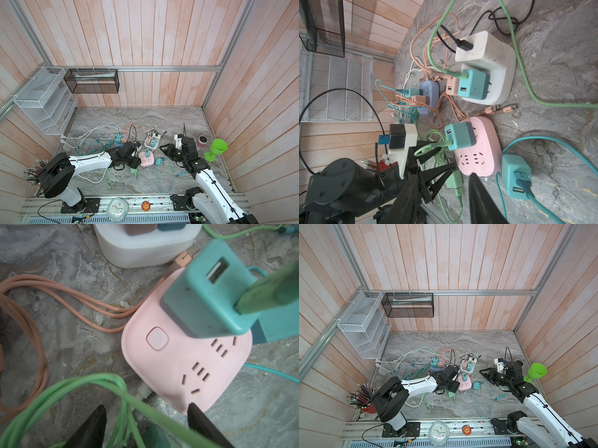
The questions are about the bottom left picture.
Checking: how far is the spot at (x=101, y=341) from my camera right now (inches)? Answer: It's about 4.8in away.
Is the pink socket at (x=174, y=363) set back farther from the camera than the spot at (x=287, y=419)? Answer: No.
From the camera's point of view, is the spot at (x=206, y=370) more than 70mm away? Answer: Yes.
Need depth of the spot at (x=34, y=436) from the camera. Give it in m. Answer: About 0.105m.
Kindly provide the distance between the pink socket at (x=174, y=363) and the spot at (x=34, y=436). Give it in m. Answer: My estimate is 0.134m.
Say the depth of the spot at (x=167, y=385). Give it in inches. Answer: 3.9in or so.
